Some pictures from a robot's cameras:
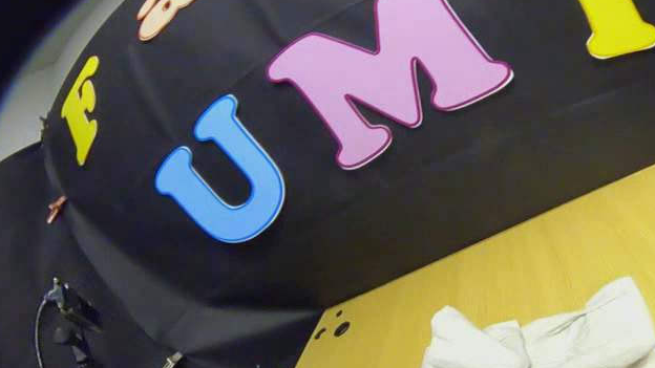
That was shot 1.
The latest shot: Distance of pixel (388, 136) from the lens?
62.9 centimetres
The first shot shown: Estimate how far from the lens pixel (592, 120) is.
50.3 centimetres
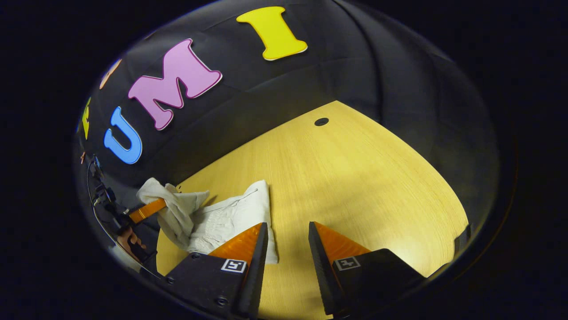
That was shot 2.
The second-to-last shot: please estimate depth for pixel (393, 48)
55.4 centimetres
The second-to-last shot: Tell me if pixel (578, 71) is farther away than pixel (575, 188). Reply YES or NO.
NO
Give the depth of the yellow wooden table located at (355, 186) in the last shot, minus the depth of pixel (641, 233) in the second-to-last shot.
-9.3 centimetres
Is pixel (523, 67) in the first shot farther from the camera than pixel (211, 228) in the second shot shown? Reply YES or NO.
YES
